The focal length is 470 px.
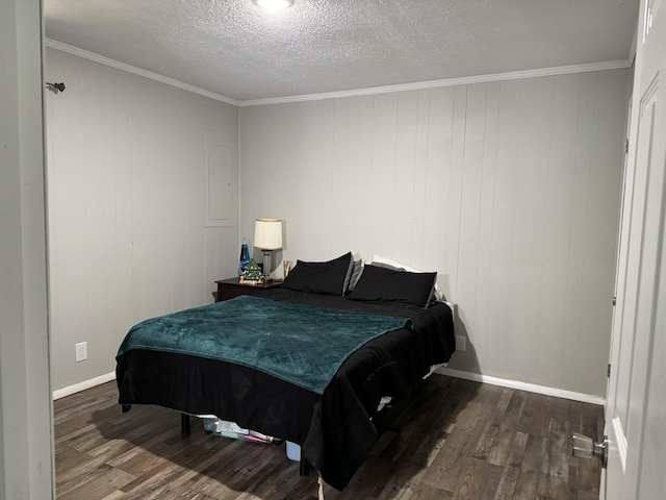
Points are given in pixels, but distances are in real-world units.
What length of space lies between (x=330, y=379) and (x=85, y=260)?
7.58 feet

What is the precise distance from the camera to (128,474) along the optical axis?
246cm

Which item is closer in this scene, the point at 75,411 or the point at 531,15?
the point at 531,15

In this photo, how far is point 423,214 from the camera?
13.5 ft

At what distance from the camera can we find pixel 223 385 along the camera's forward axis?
8.11 ft

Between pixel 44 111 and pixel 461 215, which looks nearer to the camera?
pixel 44 111

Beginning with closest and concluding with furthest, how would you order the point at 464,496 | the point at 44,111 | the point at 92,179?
the point at 44,111, the point at 464,496, the point at 92,179

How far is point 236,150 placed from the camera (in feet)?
16.2

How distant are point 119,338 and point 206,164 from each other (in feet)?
5.84

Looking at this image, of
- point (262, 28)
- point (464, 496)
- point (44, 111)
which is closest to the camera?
point (44, 111)

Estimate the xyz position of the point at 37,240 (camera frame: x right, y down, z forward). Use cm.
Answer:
(-32, -1, 51)

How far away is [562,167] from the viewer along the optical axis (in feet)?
11.7

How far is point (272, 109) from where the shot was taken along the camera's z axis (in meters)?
4.78

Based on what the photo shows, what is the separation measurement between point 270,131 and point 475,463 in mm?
3526

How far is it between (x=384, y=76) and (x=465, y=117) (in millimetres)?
744

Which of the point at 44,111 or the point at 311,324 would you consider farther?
the point at 311,324

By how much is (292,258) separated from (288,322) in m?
1.77

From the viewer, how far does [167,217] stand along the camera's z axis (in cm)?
417

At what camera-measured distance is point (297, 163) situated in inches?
185

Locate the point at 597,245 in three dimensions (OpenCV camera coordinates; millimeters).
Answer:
(1953, -35, 3486)

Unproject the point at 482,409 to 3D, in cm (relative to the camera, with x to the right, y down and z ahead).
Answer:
(106, 114, 337)

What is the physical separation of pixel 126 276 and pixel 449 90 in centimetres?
306

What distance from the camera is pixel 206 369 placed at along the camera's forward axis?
2.53 metres
